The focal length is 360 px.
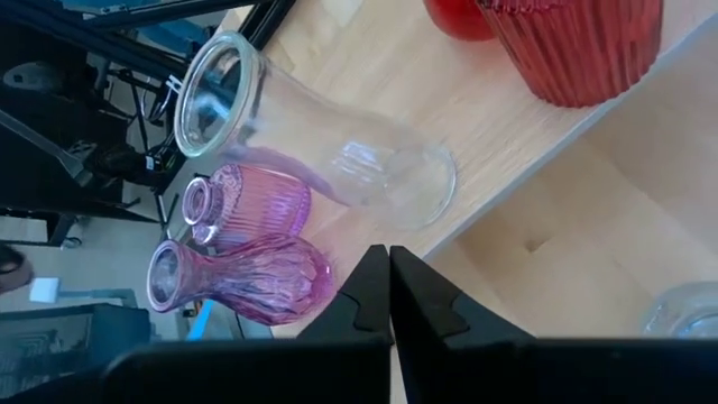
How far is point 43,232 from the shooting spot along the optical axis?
3.355m

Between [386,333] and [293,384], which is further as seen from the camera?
[386,333]

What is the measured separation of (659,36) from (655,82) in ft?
0.579

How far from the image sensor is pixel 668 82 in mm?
283

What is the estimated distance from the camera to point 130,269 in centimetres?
265.9

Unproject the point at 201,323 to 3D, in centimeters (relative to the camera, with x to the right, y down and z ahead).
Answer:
(-81.9, 62.6, 190.0)

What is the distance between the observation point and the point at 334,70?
12.04 inches

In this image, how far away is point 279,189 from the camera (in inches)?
10.84

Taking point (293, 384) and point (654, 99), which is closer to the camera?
point (293, 384)

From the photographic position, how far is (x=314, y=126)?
0.464ft

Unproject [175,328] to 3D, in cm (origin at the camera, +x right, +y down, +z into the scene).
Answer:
(-103.6, 70.6, 206.3)

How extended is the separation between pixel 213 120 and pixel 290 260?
12.3 centimetres

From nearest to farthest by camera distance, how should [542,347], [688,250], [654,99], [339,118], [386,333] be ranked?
[542,347], [386,333], [339,118], [688,250], [654,99]

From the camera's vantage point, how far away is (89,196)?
217.7 centimetres

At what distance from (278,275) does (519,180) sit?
14.9 centimetres

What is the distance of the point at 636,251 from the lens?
0.907 ft

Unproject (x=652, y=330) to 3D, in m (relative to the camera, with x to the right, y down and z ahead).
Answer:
(0.212, 0.092, 0.262)

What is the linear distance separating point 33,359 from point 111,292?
15.41 inches

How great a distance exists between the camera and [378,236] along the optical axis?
252 mm

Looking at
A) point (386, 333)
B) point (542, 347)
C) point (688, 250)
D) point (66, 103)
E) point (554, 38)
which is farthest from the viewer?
point (66, 103)

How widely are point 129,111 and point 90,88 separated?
0.547 meters

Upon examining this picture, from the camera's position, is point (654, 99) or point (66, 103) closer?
point (654, 99)

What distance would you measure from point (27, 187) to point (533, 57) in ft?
8.512
